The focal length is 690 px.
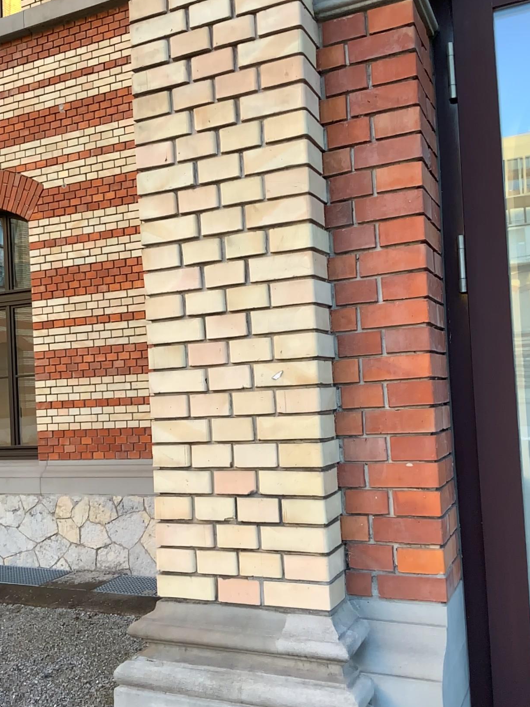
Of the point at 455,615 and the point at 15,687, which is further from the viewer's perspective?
the point at 15,687

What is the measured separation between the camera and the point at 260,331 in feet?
5.89

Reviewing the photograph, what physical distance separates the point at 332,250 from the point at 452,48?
686 mm

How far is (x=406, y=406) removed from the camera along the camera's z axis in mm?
1762

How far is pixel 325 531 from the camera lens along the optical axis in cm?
172

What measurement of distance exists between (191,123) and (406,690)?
1558 millimetres

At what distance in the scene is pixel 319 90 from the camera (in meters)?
1.87

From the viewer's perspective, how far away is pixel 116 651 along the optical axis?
14.1 feet

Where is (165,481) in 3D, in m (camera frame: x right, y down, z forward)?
(-0.27, 0.35, 1.90)

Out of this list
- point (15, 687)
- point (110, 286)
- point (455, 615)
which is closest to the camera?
point (455, 615)

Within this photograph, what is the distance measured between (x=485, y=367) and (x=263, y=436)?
2.14 feet

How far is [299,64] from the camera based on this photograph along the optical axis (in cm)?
178

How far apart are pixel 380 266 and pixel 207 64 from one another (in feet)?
2.36

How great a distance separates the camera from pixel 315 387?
1.79 meters

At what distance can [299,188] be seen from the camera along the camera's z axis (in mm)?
1764

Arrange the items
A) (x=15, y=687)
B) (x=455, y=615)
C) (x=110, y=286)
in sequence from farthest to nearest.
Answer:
(x=15, y=687)
(x=110, y=286)
(x=455, y=615)

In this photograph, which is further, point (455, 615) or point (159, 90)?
point (159, 90)

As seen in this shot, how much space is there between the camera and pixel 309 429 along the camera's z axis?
5.76ft

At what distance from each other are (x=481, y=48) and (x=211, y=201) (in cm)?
88

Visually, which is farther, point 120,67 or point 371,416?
point 120,67

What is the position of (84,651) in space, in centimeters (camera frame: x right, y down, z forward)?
(-112, 185, 428)

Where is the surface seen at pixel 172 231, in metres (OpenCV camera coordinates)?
(-0.25, -0.34, 1.91)

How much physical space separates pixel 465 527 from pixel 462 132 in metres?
1.10
